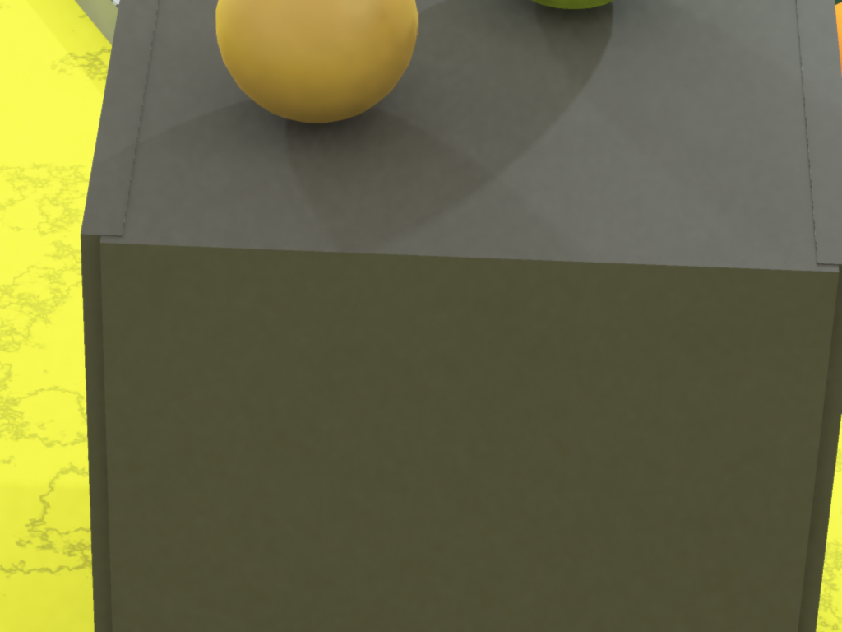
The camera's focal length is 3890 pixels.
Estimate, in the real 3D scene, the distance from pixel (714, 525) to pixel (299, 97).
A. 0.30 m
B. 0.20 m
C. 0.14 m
B
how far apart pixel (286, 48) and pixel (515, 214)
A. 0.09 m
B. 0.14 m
A
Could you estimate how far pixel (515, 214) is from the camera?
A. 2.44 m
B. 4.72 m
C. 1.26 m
C
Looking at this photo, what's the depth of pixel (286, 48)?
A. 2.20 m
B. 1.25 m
B
